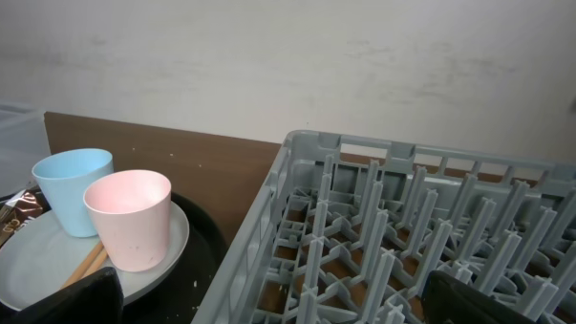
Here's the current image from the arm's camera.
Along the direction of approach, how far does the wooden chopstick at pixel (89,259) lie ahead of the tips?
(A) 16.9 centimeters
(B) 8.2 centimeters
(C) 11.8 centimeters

A

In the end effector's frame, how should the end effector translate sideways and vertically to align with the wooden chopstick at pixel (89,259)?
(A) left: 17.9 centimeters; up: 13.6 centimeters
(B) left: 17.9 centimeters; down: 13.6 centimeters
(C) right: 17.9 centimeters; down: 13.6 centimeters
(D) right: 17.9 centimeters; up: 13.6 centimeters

B

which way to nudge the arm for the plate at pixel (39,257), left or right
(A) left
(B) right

A

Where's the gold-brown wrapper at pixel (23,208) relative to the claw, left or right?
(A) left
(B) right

A

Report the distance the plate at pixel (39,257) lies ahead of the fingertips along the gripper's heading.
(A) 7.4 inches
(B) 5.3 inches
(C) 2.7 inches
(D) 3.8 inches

A

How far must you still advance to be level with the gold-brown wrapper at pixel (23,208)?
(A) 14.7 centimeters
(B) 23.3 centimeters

B

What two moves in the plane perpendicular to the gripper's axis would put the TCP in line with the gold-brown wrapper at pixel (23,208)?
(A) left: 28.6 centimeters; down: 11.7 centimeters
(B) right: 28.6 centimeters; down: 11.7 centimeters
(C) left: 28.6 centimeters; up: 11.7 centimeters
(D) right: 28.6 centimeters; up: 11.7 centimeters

A

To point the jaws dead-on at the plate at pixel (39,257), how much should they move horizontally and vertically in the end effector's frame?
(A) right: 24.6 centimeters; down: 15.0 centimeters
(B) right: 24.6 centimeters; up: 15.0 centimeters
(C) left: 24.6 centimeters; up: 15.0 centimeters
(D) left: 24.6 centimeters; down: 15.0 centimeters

D

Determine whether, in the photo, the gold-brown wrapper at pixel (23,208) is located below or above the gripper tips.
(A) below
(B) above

B

